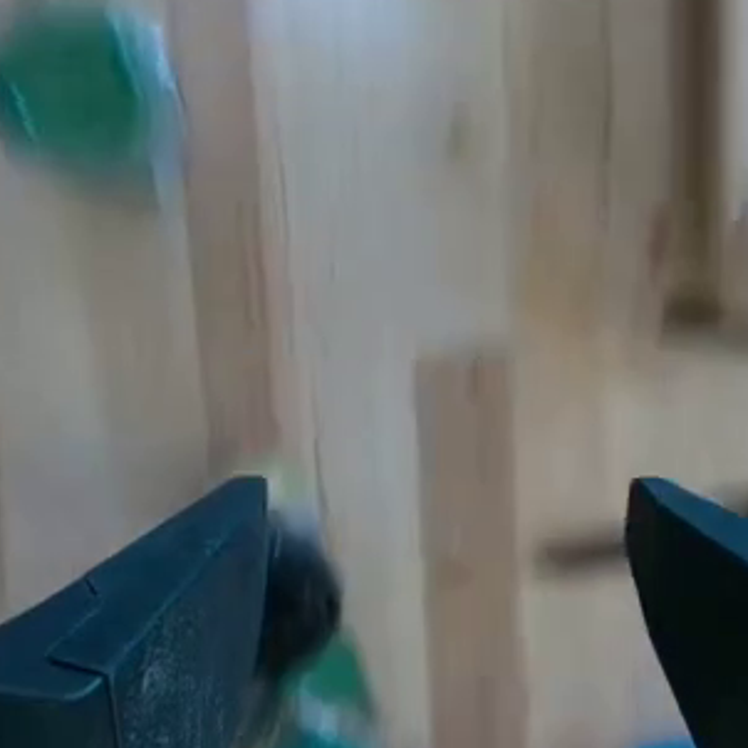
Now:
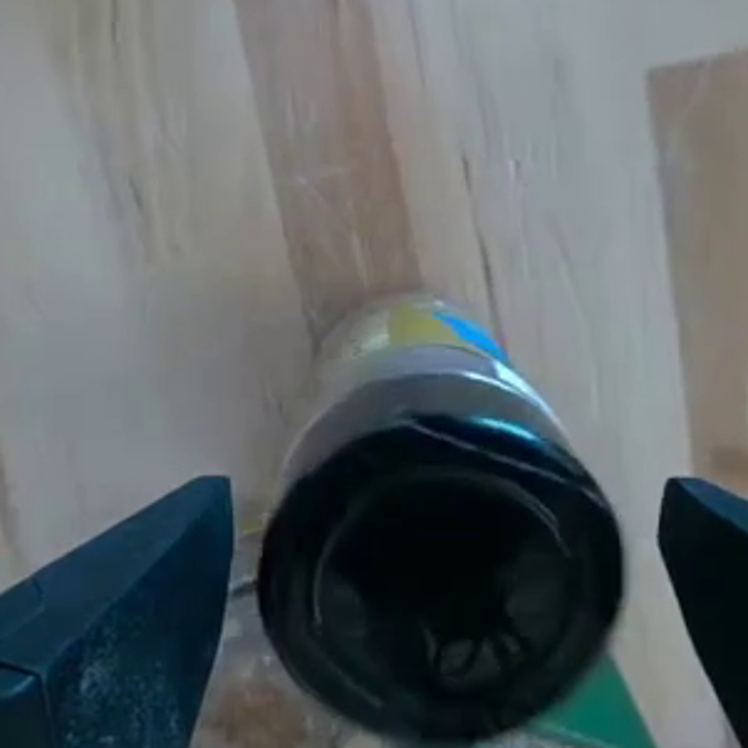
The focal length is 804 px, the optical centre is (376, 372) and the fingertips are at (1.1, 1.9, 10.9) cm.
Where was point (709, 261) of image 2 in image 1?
[439, 461]
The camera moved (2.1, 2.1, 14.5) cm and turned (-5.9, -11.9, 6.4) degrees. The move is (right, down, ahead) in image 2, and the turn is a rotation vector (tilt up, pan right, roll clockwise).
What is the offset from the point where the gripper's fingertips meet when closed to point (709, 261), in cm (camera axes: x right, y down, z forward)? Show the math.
In image 1: (439, 461)
Lens distortion: small
With the camera's turn undone = (439, 461) rotated by (5.9, 11.9, -6.4) degrees = (617, 362)
Disparity in y = 362 - 261 = 101 px
Pixels from centre = 362 - 372 = -10 px
Depth = (focal length * move down - pixels from centre * move ahead) / disparity = (804 * 2.1 - (-10) * 14.5) / 101 = (1688.4 - (-145)) / 101 = 1833.4 / 101 = 18.2 cm
Right of the camera = (x - centre x) * depth / focal length = (709 - 376) * 18.2 / 804 = 7.5 cm
Down from the camera = (y - centre y) * depth / focal length = (261 - 372) * 18.2 / 804 = -2.5 cm
From the fingertips = (right, down, depth) - fingertips = (7.5, -2.5, 18.2) - (1.1, 1.9, 10.9) = (6.4, -4.4, 7.3) cm
Would the fingertips close on that exact spot? no
